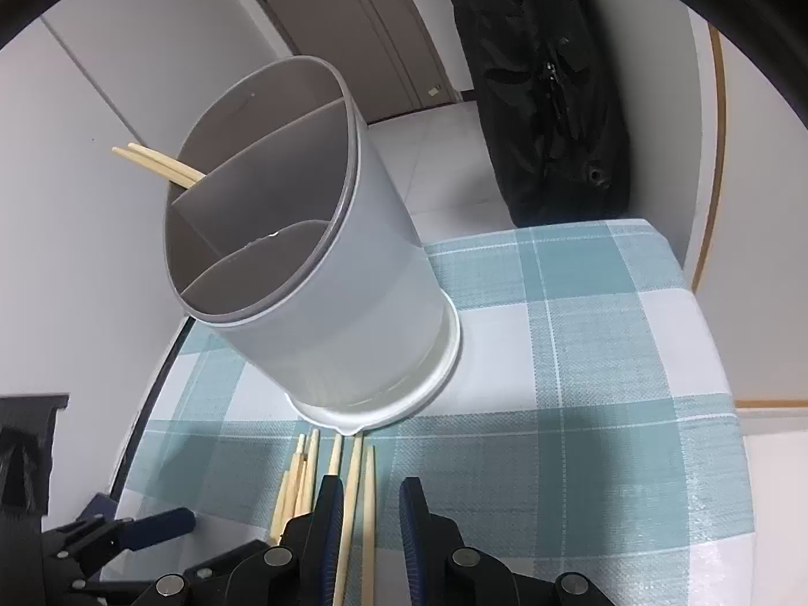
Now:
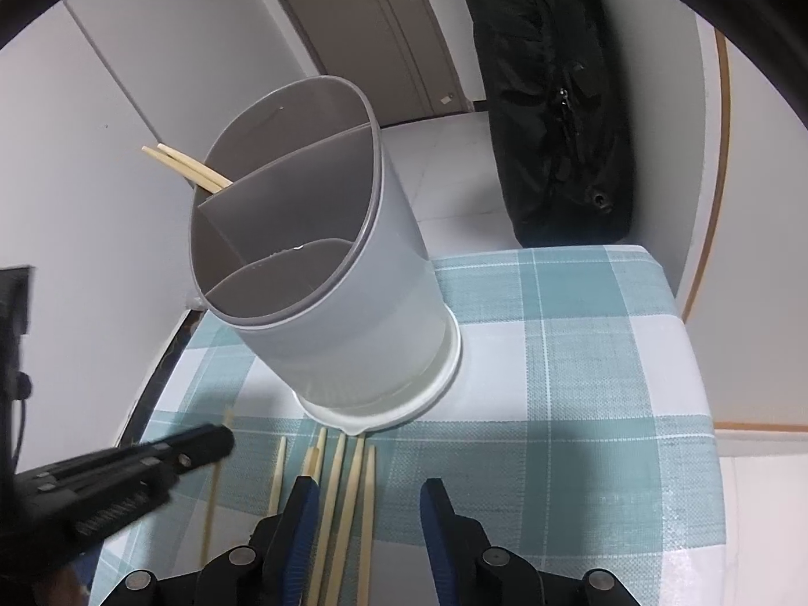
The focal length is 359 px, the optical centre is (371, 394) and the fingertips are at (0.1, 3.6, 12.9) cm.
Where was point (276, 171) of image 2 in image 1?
[248, 157]
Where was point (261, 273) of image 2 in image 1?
[237, 266]
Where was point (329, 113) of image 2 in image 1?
[301, 93]
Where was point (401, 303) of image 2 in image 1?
[390, 288]
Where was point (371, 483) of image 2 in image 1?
[371, 486]
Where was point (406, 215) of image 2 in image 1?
[393, 198]
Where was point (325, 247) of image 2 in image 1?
[301, 230]
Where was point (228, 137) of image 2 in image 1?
[200, 130]
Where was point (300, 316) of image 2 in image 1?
[279, 306]
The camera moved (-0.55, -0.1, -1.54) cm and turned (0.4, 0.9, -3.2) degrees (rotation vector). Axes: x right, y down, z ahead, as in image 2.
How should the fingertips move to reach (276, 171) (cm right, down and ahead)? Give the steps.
Same point in image 1: (248, 157)
Lens distortion: too large to triangulate
Depth: about 14.5 cm
Right of the camera: about -4.6 cm
Down from the camera: about -10.8 cm
From the fingertips = (right, down, depth) - fingertips = (-4.6, -10.8, 14.5) - (0.1, 3.6, 12.9) = (-4.7, -14.4, 1.6) cm
Would closing now pinch that exact spot? no
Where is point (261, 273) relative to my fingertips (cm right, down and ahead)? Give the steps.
Same point in image 1: (237, 266)
Lens distortion: too large to triangulate
Depth: about 15.1 cm
Right of the camera: about -5.0 cm
Down from the camera: about -5.5 cm
From the fingertips = (right, down, depth) - fingertips = (-5.0, -5.5, 15.1) - (0.1, 3.6, 12.9) = (-5.1, -9.1, 2.2) cm
Would closing now pinch that exact spot? no
